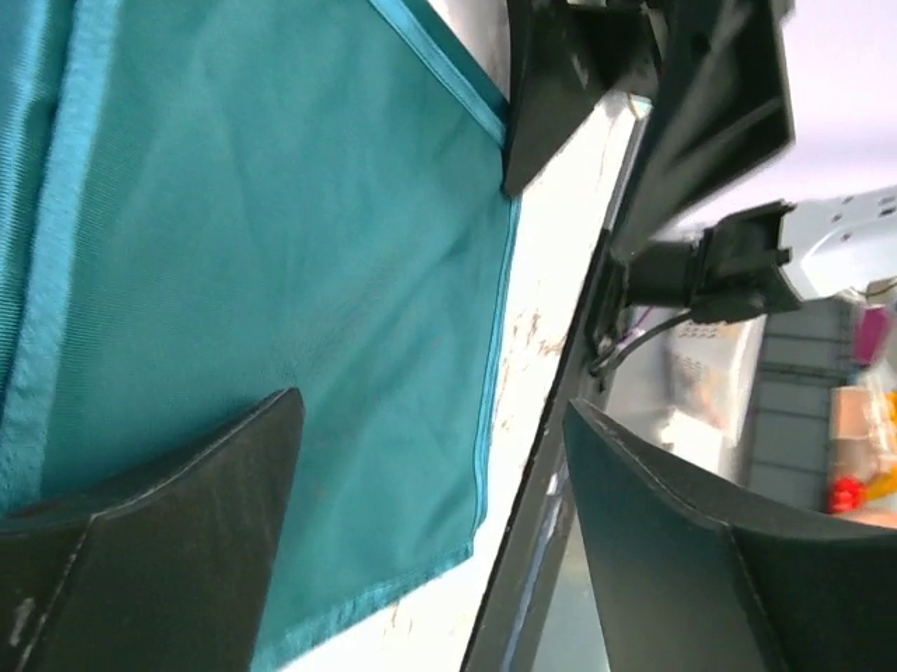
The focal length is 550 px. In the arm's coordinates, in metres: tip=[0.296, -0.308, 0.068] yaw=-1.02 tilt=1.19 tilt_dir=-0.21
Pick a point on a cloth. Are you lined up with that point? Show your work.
Cloth: at (272, 209)
Where the gripper would land if lowered vertically: (295, 390)
Gap right in the image ≈ -0.008 m
Gap up in the image ≈ 0.055 m
Image right, in the arm's axes = (cos(yaw), sin(yaw)) = (cos(-1.02), sin(-1.02)) = (0.523, -0.852)
Image up, in the arm's axes = (-sin(yaw), cos(yaw)) = (0.852, 0.523)
Move = gap right * image right + gap up * image up = -0.008 * (0.523, -0.852) + 0.055 * (0.852, 0.523) = (0.043, 0.036) m
New position = tip + move = (0.296, -0.308) + (0.043, 0.036) = (0.339, -0.272) m
Distance to move = sqrt(0.043^2 + 0.036^2) = 0.056 m
Lined up (within 0.02 m)? 0.056 >= 0.02, so no
